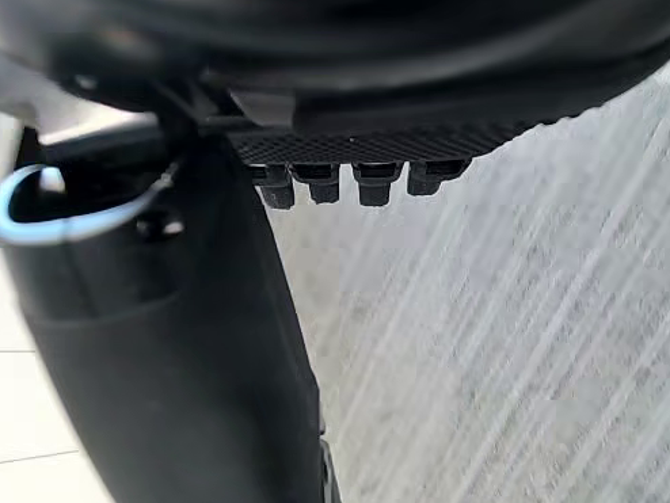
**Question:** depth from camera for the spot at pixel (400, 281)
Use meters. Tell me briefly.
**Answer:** Depth: 0.791 m.

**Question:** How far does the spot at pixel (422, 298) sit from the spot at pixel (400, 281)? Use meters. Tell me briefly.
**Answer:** 0.060 m

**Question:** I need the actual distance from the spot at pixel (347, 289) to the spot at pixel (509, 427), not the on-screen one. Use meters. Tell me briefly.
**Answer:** I get 0.407 m.

